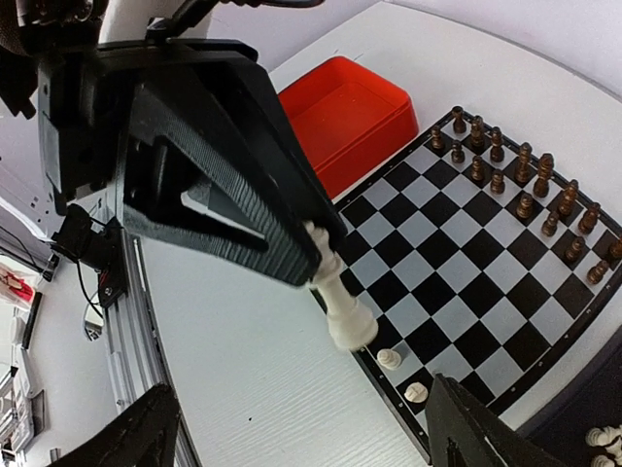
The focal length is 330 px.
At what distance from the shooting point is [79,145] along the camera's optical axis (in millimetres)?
93

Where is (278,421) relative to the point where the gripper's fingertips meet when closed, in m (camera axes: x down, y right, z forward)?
(0.142, -0.026, 0.214)

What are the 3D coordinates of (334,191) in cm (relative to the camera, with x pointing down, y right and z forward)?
(-5.2, 3.7, 40.1)

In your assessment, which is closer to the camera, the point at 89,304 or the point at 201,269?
the point at 201,269

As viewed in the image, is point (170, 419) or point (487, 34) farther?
point (487, 34)

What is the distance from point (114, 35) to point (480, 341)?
0.319m

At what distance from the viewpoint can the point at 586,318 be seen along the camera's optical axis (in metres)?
0.211

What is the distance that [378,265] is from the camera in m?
0.328

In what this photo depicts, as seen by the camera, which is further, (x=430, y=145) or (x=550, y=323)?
(x=430, y=145)

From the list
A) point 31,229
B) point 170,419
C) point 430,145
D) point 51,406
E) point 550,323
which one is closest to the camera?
point 170,419

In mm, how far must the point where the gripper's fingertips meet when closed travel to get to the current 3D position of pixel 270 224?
56

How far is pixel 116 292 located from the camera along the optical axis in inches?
19.54

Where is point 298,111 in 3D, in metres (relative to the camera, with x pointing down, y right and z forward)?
(-0.197, -0.008, 0.513)

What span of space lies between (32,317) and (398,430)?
0.867 meters

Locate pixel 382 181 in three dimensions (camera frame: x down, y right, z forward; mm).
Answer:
(-60, 90, 373)

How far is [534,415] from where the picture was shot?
206 millimetres

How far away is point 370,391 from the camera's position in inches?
11.24

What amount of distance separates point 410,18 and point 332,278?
2.115 ft

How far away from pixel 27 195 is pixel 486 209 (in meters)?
0.599

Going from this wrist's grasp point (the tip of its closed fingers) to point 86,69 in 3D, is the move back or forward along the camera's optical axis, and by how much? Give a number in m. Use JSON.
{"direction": "back", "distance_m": 0.017}

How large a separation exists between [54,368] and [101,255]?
28.0cm

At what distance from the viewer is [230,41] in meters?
0.138

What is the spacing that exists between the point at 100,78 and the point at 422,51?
0.544 m

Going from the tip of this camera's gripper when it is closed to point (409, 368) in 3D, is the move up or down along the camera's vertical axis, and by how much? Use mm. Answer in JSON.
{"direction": "down", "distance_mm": 66}

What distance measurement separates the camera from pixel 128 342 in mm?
440

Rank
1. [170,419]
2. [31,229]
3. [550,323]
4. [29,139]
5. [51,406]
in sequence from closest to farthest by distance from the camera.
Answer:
[170,419], [550,323], [31,229], [51,406], [29,139]

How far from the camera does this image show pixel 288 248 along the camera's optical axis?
0.326ft
